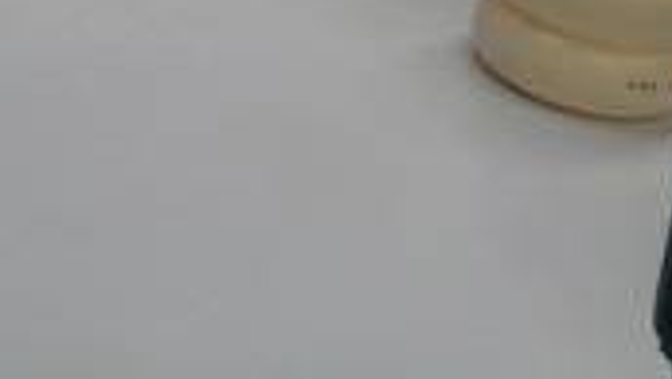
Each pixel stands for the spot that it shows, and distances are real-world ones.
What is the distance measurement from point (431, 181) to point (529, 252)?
1.72 inches

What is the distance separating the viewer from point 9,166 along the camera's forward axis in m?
0.274

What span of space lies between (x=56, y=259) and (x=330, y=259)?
0.276ft

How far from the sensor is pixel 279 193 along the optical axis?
294 mm

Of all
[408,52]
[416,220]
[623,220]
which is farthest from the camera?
[408,52]

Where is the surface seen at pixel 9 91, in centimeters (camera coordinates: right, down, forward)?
(-12.7, -3.8, 31.3)

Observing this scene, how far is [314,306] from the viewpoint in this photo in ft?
0.824

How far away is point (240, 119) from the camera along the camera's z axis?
0.329 m

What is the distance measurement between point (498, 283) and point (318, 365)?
73 mm

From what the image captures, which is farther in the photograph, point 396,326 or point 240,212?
point 240,212

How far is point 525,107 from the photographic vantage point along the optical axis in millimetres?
382

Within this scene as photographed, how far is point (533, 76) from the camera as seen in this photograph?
1.233ft

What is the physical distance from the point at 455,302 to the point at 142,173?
4.32 inches

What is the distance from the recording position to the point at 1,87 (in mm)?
315

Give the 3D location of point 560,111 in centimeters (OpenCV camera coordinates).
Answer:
(9.3, -3.4, 38.5)

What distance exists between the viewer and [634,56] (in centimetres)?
36.3

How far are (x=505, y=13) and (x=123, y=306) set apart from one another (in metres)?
0.227

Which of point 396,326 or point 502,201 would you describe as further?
point 502,201

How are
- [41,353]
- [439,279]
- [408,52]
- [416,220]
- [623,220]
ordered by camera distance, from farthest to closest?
[408,52] → [623,220] → [416,220] → [439,279] → [41,353]

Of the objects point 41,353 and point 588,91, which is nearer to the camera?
point 41,353

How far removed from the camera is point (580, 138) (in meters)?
0.369

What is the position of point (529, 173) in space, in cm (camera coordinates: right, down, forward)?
(7.0, -0.6, 33.7)

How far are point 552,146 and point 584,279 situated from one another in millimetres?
83
